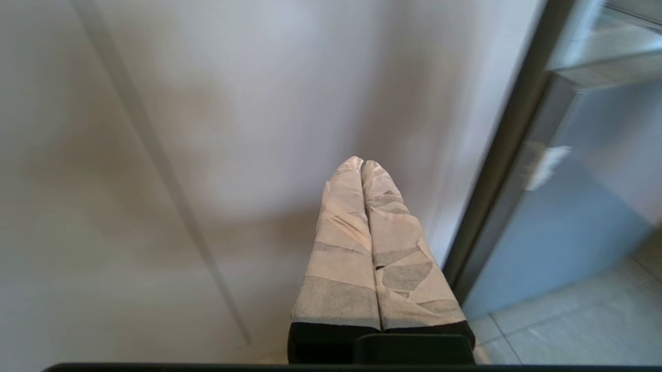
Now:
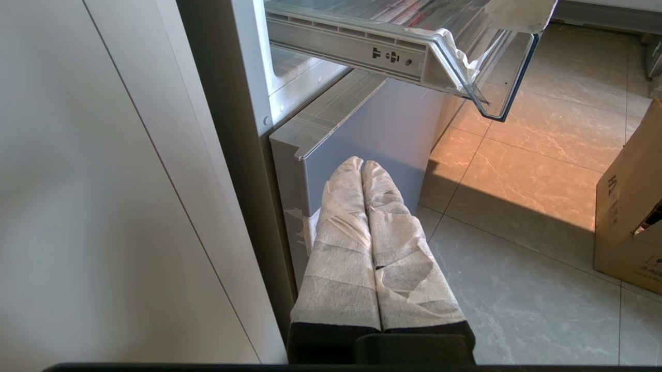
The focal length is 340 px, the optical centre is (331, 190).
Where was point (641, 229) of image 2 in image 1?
out of view
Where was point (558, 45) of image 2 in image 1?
out of view
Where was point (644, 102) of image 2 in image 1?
out of view
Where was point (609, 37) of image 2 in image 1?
out of view
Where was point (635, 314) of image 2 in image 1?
out of view
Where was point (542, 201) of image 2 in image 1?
hidden
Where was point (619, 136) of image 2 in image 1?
out of view
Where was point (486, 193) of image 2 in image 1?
hidden
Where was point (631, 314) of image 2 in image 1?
out of view
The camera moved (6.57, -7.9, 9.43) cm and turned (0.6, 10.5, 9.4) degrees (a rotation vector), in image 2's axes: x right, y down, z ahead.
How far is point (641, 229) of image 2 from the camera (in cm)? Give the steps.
Same point in image 1: out of view, so can't triangulate
Depth ≈ 97.9 cm
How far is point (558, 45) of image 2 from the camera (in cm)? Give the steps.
Same point in image 1: out of view, so can't triangulate
Depth ≈ 235.4 cm
